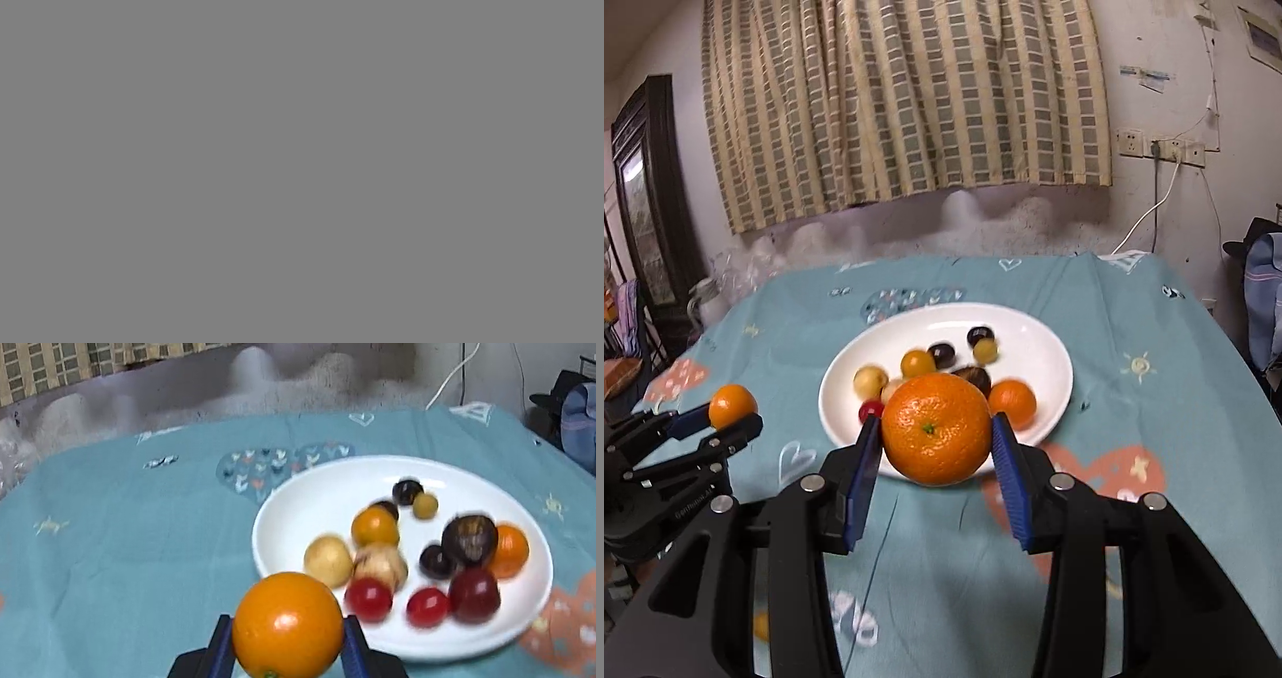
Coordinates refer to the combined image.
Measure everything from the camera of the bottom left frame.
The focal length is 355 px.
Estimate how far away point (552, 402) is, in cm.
86.7
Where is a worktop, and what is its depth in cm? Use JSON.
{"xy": [103, 559], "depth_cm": 31.4}
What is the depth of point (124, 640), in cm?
24.0
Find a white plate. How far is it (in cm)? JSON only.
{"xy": [506, 507], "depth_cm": 30.2}
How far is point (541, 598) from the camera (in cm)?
20.1
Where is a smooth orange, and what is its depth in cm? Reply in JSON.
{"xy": [288, 628], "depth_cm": 10.1}
